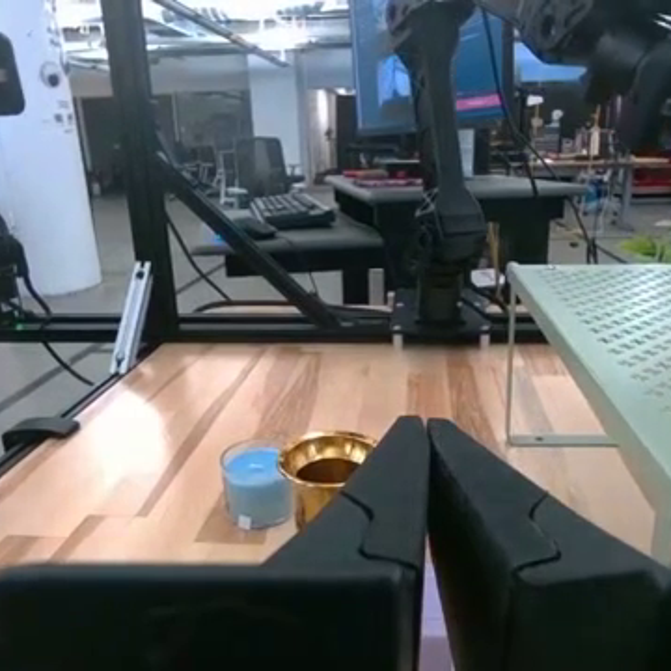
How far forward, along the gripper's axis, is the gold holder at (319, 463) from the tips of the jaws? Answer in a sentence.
Moving straight along its axis, the tool tip reaches the level of the gold holder at (319, 463) after 7.0 cm.

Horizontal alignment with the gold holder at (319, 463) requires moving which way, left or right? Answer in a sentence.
To grasp the gold holder at (319, 463), the jaws have to slide left.

